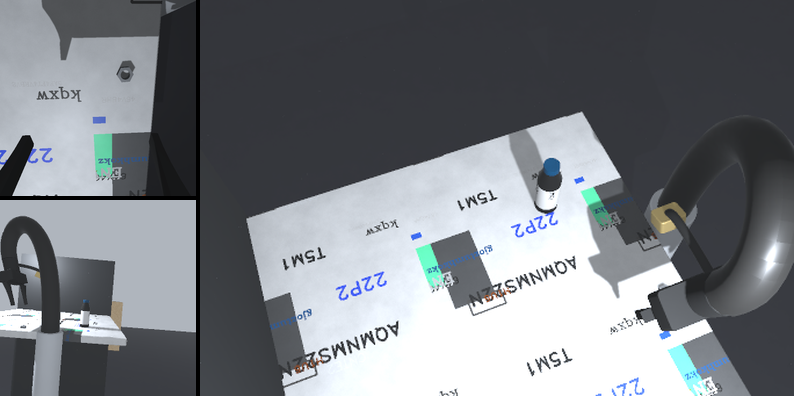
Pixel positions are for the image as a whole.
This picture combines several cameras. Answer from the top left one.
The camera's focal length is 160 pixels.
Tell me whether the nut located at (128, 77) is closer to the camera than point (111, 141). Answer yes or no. Yes.
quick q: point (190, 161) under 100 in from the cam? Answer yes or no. Yes.
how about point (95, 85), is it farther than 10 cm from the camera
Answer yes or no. Yes.
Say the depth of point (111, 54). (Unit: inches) It's roughly 8 in from the lens.
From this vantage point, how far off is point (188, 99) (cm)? Roughly 108 cm.
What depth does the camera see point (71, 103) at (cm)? I'd say 23 cm.
